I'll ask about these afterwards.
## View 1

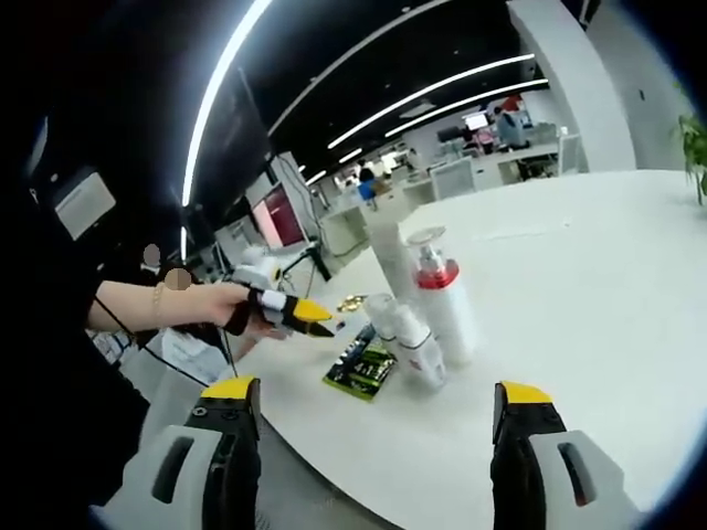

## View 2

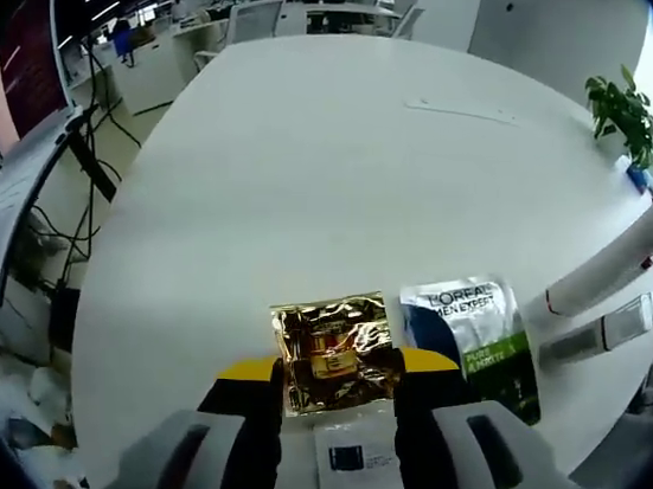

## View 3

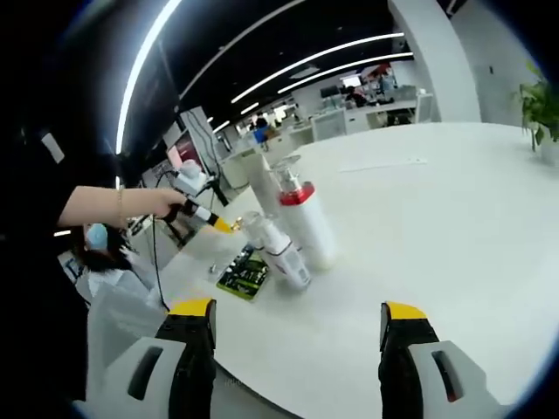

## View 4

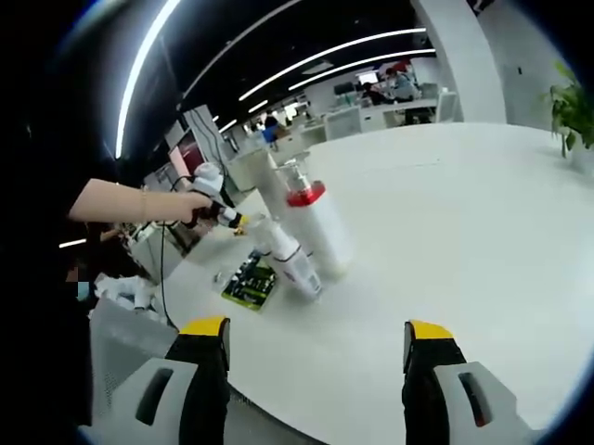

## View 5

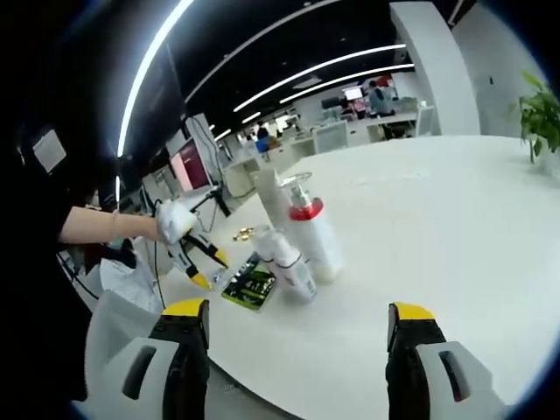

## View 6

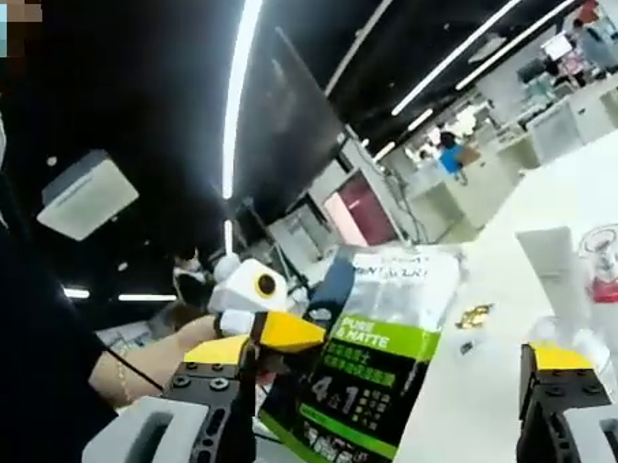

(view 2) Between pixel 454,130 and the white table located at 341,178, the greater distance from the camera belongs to pixel 454,130.
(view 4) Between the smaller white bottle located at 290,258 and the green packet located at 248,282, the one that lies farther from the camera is the green packet.
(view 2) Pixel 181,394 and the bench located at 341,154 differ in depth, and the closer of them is pixel 181,394.
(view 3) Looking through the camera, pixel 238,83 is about 373 cm away.
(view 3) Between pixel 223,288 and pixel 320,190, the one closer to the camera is pixel 223,288.
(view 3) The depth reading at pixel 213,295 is 31 cm.
